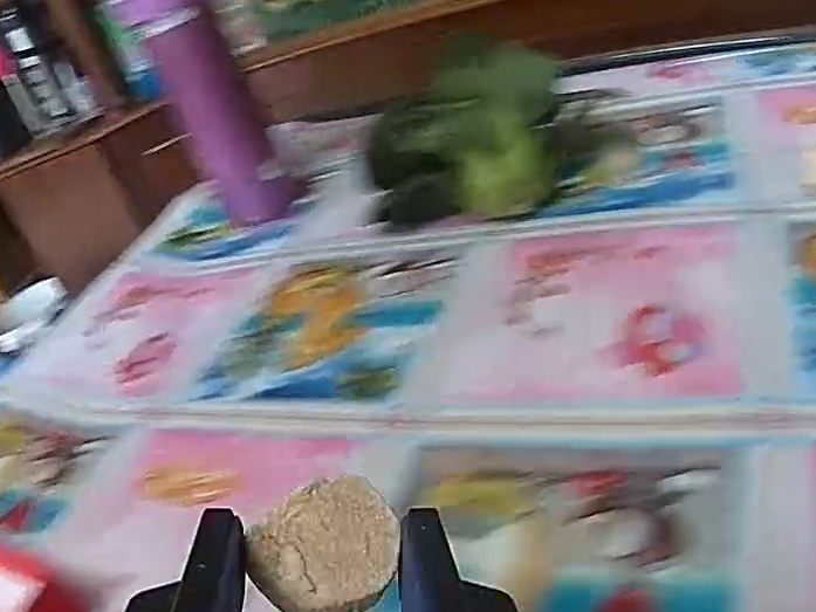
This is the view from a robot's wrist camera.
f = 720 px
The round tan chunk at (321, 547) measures 1 inch across.
